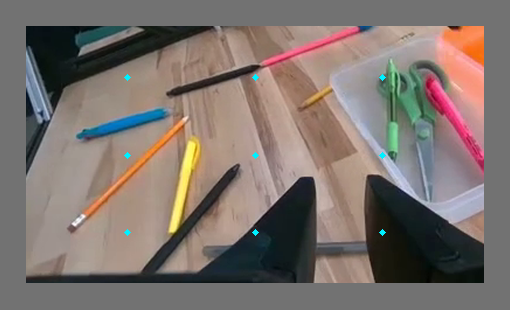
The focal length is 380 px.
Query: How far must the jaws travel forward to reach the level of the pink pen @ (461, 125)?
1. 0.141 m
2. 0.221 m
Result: 2
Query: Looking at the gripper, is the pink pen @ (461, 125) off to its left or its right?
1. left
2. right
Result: 2
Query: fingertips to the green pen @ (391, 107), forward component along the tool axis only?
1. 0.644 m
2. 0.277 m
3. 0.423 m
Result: 2
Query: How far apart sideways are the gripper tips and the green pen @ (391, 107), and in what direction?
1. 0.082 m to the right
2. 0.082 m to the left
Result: 1
